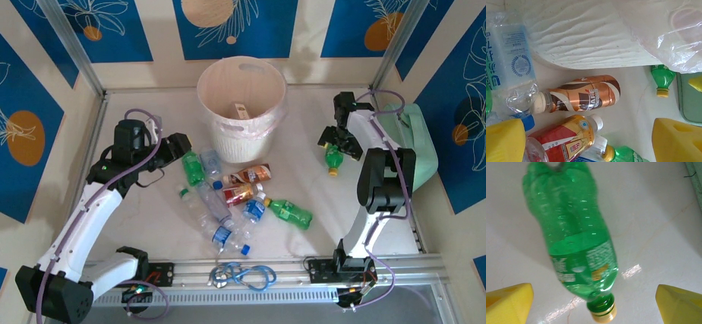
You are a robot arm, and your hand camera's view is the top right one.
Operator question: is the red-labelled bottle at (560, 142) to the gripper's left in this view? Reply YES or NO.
YES
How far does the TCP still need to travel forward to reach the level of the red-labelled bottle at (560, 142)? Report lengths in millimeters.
143 mm
